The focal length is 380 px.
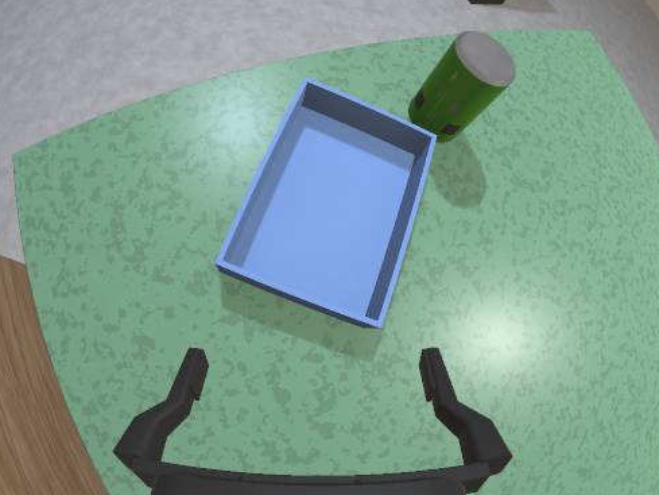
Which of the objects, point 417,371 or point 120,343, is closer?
point 120,343

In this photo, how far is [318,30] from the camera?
1299 millimetres

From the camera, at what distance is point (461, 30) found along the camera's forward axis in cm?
147.0

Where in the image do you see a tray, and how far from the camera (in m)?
(330, 207), 0.353 m

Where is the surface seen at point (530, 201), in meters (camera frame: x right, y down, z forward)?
(0.243, -0.053, 0.410)

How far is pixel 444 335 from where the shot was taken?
1.155ft

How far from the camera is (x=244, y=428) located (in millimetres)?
298

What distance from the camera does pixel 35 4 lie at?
42.42 inches

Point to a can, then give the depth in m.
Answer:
(462, 85), 0.300 m

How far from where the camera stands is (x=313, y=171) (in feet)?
1.172

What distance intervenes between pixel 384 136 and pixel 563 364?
33.8 centimetres

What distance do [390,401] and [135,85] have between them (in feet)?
4.173

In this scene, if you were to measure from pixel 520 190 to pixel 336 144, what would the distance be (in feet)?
0.755

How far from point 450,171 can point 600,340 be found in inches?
11.84

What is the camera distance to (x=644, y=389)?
397 mm

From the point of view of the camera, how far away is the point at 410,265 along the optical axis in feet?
1.182

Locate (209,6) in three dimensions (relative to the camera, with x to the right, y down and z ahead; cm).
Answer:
(-48.5, -94.8, 123.1)
